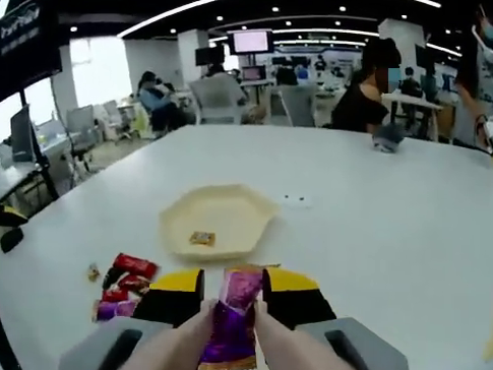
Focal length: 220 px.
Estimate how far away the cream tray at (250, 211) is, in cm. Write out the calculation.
Actual size ≈ 21.0 cm
Edges: (159, 228), (271, 220)
Size in pixels = √((271 − 159)² + (228 − 220)²) = 112 px
Distance from the camera = focal length × actual size / size in pixels = 220 × 21.0 / 112 = 41.2 cm
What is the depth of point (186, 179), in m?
0.599
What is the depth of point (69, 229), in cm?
40.9
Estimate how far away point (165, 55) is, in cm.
588.2
